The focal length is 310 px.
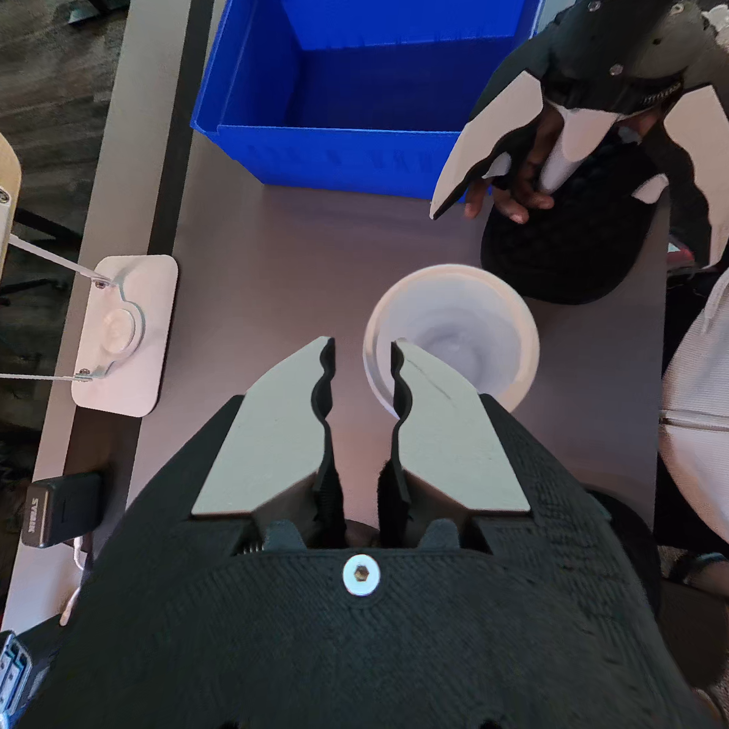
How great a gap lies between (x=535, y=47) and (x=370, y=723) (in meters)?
0.287

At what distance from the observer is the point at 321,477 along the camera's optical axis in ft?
0.229

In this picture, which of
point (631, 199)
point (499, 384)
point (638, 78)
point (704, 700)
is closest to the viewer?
point (499, 384)

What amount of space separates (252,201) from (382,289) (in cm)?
22.2

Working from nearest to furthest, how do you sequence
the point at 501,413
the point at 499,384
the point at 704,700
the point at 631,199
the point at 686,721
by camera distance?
the point at 686,721
the point at 501,413
the point at 499,384
the point at 631,199
the point at 704,700

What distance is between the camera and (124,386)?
16.70 inches

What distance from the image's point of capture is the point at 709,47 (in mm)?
160

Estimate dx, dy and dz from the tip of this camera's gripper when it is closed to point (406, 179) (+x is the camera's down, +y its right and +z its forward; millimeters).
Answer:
(-173, 42, 157)

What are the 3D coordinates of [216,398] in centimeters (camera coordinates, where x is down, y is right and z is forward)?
(4.3, -18.5, 38.3)

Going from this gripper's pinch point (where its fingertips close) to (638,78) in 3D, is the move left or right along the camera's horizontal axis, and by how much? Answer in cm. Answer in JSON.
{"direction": "right", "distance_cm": 14.8}

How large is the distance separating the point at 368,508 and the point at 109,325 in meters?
0.438

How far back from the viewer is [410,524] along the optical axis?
0.968 ft

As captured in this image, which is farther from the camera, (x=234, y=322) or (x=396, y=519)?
(x=234, y=322)

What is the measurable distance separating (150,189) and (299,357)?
52.6 cm

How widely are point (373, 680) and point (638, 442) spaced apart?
12.32 inches

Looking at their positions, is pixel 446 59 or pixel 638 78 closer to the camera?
pixel 638 78

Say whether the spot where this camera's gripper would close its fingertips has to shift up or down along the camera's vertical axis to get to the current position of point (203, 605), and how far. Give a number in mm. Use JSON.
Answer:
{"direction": "down", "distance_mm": 46}

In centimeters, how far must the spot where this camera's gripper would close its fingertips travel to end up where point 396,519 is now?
23.0

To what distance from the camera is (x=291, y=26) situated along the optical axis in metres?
0.375

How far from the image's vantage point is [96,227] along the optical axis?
0.486 metres

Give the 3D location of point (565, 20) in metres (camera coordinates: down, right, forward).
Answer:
(-0.196, 0.115, 0.174)

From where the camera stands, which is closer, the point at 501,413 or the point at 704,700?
the point at 501,413

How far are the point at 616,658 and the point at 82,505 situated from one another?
550 millimetres

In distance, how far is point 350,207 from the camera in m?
0.358

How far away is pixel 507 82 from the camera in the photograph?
18.1cm

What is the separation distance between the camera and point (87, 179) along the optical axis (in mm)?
1610

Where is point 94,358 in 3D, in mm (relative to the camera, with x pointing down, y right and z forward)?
(-9, -391, 443)
